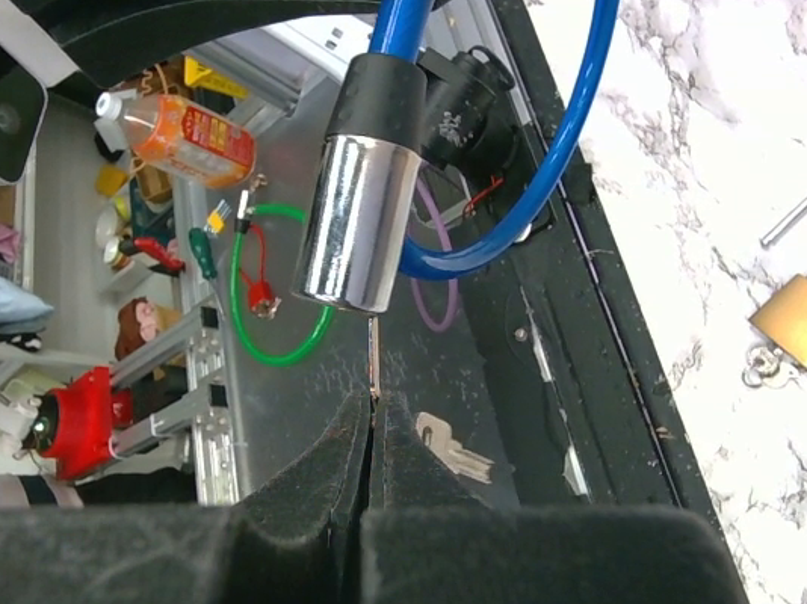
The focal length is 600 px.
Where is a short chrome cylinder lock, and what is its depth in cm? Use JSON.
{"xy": [371, 159], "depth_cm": 13.3}
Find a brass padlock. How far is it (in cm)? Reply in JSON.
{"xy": [803, 319], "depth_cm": 39.5}
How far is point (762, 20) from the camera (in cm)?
45.7
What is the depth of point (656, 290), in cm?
47.2
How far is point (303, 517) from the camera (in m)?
0.071
